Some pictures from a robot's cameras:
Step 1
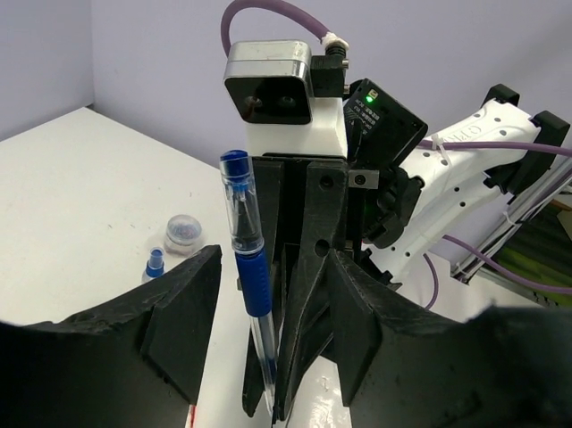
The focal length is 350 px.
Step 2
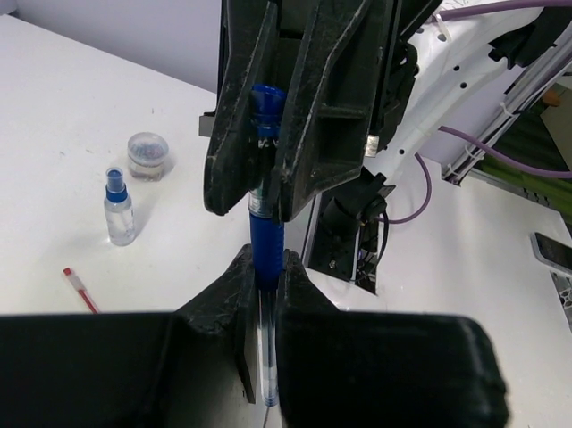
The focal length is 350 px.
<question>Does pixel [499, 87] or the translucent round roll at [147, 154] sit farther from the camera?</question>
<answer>Pixel [499, 87]</answer>
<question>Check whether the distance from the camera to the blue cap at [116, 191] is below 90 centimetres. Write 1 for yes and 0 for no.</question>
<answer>1</answer>
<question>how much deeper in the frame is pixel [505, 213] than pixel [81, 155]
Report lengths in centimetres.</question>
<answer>24.2 centimetres</answer>
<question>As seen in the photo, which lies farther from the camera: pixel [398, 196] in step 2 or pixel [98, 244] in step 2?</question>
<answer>Pixel [398, 196] in step 2</answer>
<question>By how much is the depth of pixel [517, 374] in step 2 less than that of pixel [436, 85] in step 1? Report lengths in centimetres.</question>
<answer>10.6 centimetres</answer>
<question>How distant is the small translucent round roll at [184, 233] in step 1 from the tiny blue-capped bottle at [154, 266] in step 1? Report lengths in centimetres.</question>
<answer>14.5 centimetres</answer>
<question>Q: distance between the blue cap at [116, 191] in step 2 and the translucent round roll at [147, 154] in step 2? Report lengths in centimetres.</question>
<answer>14.1 centimetres</answer>
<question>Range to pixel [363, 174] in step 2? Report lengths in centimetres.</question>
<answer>47.2 centimetres</answer>
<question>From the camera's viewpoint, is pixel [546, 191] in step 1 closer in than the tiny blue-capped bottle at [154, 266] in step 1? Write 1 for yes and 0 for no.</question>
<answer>0</answer>
